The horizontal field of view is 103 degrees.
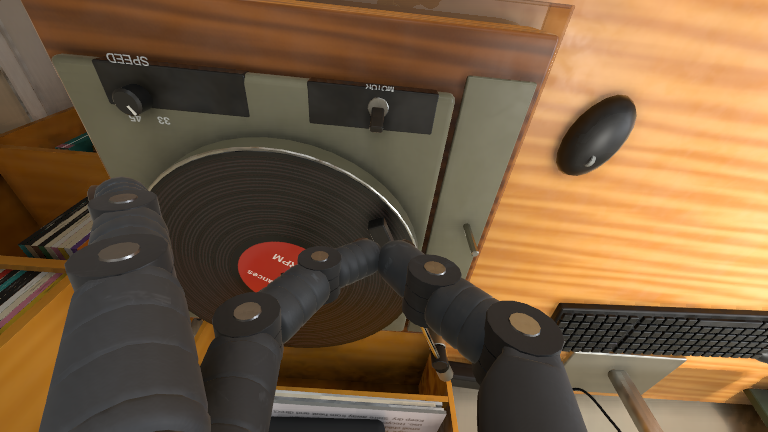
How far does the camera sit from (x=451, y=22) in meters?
0.245

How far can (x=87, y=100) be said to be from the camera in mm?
263

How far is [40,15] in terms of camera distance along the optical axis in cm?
24.0

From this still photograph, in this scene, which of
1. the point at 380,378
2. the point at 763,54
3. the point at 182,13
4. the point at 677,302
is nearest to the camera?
the point at 182,13

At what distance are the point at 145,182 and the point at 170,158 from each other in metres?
0.046

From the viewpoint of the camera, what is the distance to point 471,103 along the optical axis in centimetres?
26.9

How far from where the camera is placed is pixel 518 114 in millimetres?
274

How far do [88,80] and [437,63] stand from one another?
0.288m

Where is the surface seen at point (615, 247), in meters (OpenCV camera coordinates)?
(0.363, 0.049, 0.484)

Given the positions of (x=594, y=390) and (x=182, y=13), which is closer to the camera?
(x=182, y=13)

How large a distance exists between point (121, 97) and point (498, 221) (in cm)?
44.5

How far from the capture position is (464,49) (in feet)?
0.818

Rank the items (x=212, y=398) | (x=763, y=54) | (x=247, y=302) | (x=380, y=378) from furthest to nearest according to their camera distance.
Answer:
1. (x=380, y=378)
2. (x=763, y=54)
3. (x=247, y=302)
4. (x=212, y=398)

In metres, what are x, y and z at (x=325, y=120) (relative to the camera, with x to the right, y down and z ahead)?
(-0.051, -0.083, 0.270)

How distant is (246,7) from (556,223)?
17.98 inches

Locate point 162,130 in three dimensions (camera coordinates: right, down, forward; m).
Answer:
(-0.200, -0.077, 0.278)

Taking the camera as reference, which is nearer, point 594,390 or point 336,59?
point 336,59

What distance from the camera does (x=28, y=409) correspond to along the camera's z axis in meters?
0.438

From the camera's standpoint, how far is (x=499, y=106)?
0.886ft

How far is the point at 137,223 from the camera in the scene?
7.9 cm

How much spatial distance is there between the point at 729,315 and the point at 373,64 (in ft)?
2.508

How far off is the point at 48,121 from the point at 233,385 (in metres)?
1.361

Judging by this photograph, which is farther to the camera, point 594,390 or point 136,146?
point 594,390
